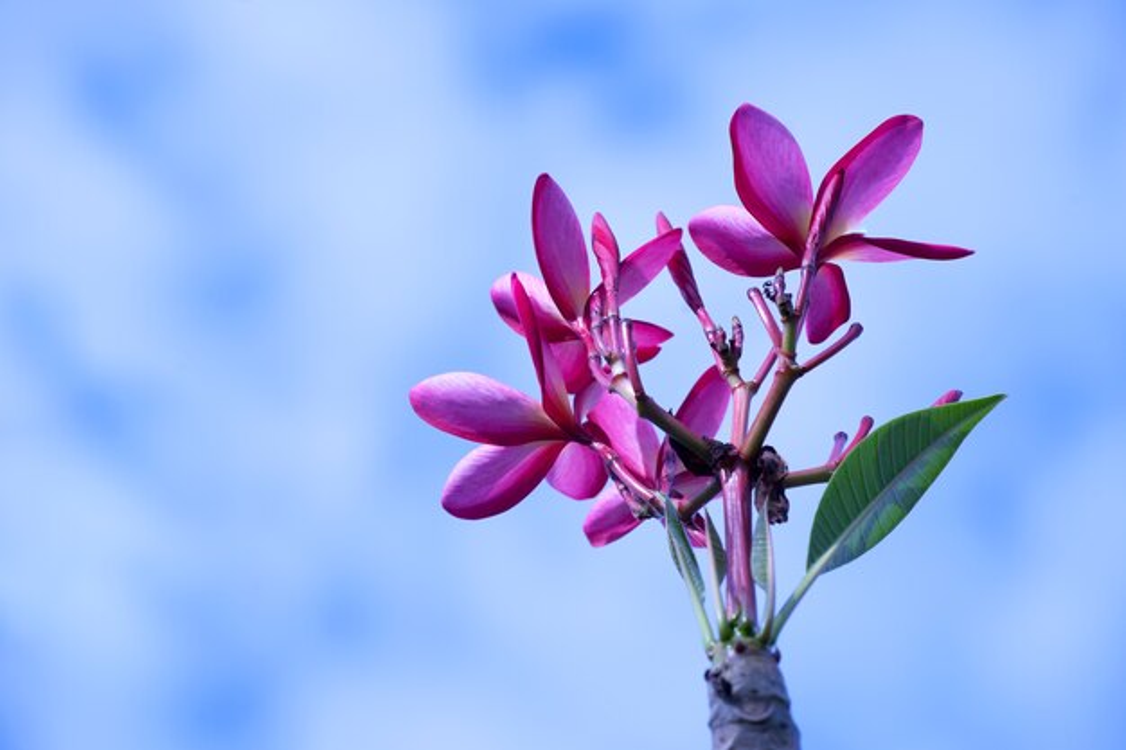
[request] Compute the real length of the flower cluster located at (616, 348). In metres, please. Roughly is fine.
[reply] 0.18 metres
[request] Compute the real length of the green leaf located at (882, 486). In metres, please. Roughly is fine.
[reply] 0.09 metres
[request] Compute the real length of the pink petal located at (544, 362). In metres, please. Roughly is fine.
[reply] 0.05 metres
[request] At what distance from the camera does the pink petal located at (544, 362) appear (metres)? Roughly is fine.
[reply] 0.54 metres
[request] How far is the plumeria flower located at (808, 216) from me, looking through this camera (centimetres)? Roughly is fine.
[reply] 57 centimetres
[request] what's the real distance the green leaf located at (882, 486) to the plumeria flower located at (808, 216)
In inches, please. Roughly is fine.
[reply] 4 inches
